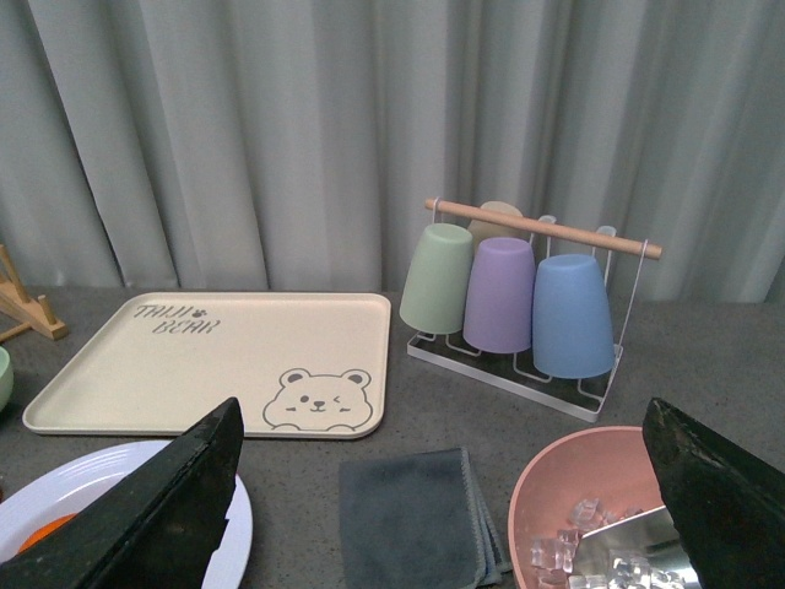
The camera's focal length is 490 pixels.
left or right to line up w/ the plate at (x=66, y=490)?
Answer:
left
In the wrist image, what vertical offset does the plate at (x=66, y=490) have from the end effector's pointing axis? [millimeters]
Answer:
down by 276 millimetres
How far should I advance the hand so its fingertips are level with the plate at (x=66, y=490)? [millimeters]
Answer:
198 millimetres
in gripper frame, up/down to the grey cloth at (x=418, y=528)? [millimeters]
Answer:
down by 288 millimetres
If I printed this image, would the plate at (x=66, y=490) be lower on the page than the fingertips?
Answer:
yes
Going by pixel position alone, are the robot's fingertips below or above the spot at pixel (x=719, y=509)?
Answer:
above
